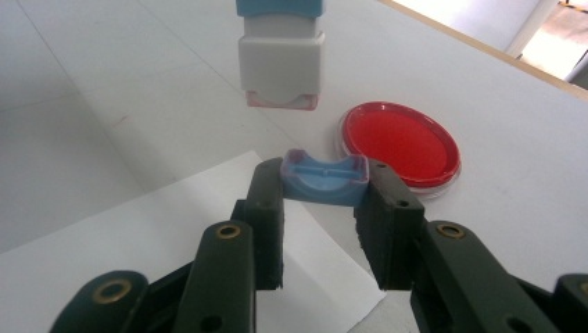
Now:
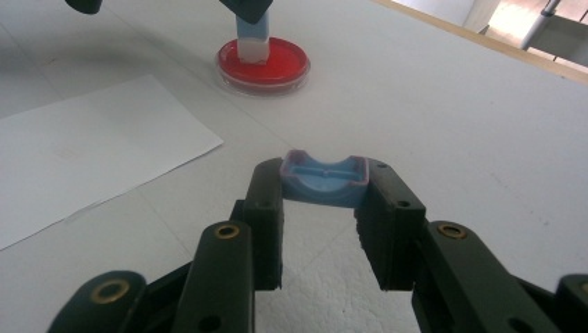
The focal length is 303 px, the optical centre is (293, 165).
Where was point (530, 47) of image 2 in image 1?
[573, 85]
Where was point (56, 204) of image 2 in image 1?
out of view
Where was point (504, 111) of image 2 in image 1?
out of view
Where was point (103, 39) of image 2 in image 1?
[182, 86]
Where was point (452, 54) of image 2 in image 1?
out of view
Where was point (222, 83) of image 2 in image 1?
hidden
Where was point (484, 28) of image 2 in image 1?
[518, 57]
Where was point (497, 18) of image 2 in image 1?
[529, 47]
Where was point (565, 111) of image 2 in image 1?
out of view
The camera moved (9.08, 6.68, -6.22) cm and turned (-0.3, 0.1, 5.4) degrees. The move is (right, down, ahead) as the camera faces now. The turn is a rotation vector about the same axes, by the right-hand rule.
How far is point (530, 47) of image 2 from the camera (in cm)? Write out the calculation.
Same point in image 1: (573, 85)
Lens distortion: small
With the camera's turn undone = (573, 85) rotated by (0.3, -0.1, -5.4) degrees = (564, 57)
Disparity in x = 564 - 530 = 34 px
Pixels from centre = 564 - 293 = 271 px
Depth = (focal length · move right - pixels from centre · move ahead) / disparity = (303 · 9.08 - 271 · (-6.22)) / 34 = (2751.24 - (-1685.62)) / 34 = 4436.86 / 34 = 130.5 cm
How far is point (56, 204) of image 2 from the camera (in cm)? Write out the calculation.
Same point in image 1: out of view, so can't triangulate
Depth ≈ 15.6 cm
